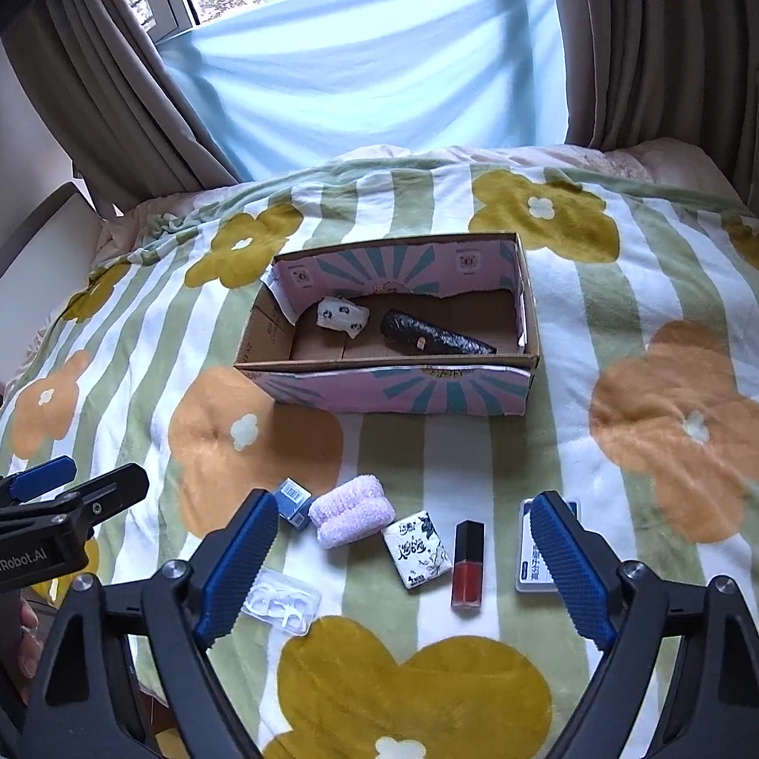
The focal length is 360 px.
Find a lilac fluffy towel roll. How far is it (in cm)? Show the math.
Position in the image: (350, 516)
Edge pixels: (337, 486), (362, 538)
Size in the image = √((362 - 337)² + (538 - 486)²) = 58 px
Actual size ≈ 5.3 cm
Distance from the camera = focal length × actual size / size in the image = 360 × 5.3 / 58 = 32.9 cm
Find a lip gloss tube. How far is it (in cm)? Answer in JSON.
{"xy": [467, 565], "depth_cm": 28.4}
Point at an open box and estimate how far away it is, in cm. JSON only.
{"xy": [401, 397], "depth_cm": 35.7}
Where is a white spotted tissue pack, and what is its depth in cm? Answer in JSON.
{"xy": [342, 315], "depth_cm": 43.7}
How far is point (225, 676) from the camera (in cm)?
26.1
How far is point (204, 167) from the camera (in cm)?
75.7
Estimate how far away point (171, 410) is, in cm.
45.6
